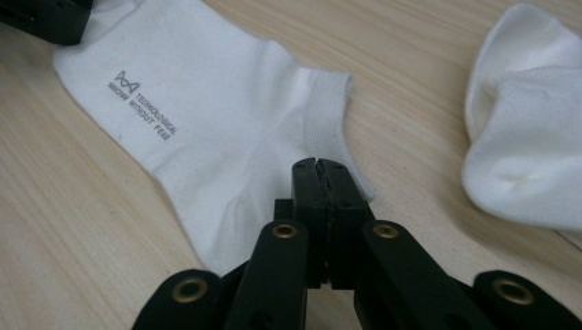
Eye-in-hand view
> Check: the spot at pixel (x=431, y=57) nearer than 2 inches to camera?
no
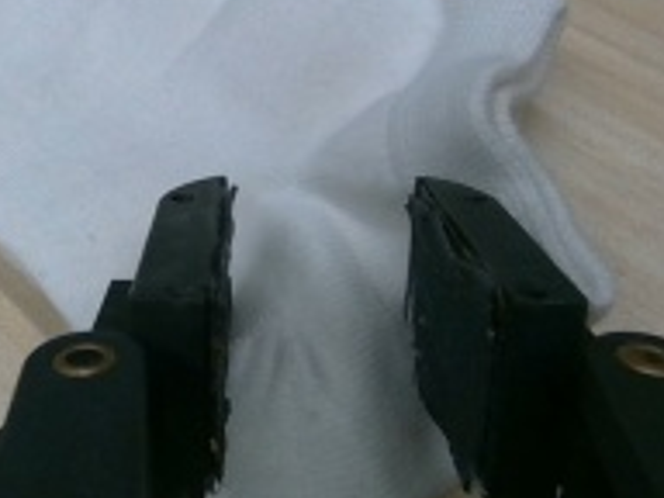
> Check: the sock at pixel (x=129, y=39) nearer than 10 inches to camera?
yes
